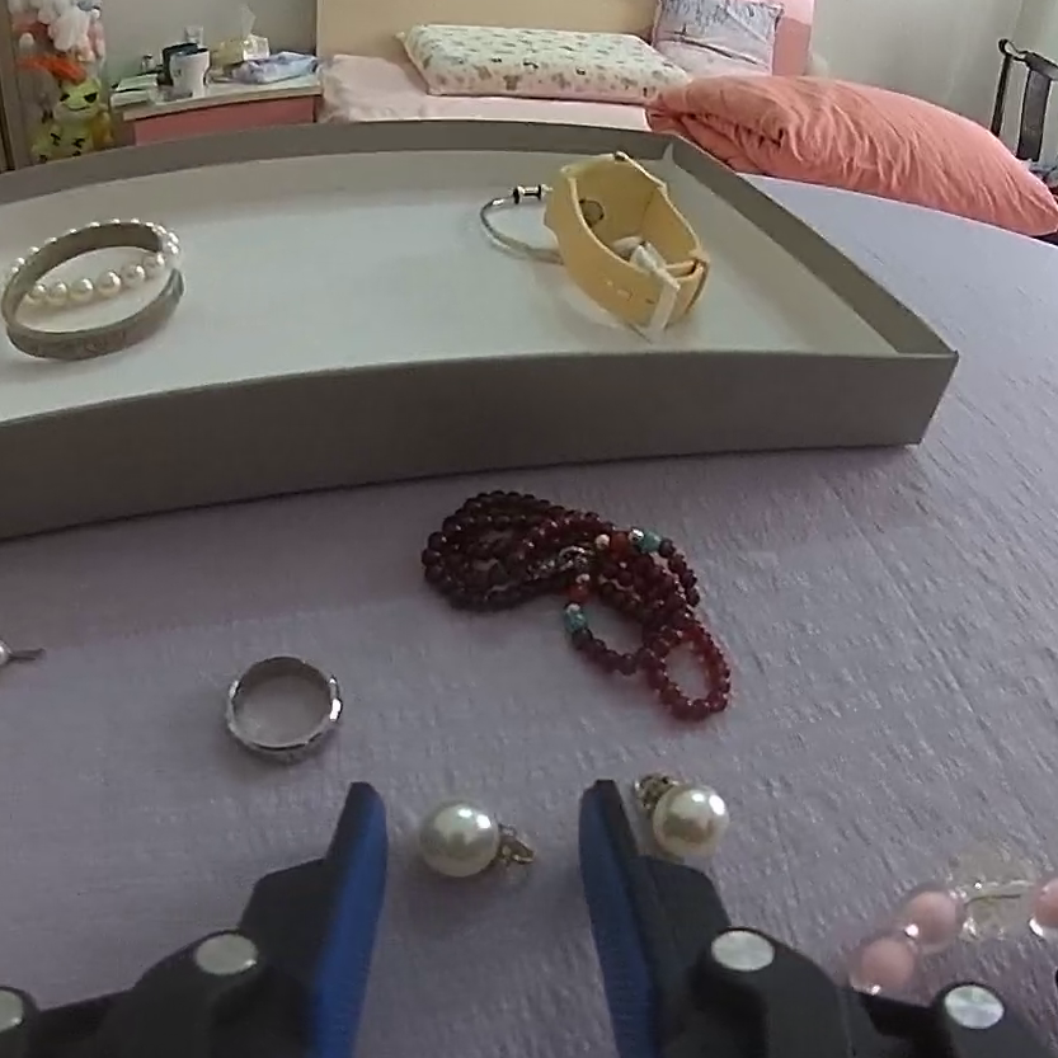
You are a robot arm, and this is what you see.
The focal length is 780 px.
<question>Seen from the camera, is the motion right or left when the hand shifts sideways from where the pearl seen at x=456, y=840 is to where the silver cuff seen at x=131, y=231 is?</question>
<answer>Left.</answer>
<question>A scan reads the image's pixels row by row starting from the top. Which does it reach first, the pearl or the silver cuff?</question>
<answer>The silver cuff.</answer>
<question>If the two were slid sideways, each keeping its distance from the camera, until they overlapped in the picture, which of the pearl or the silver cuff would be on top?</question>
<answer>The pearl.</answer>
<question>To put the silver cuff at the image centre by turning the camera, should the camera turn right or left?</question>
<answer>Left.</answer>
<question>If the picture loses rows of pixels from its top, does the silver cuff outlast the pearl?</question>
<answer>No.</answer>
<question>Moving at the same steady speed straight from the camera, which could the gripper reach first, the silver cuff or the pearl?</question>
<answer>The pearl.</answer>
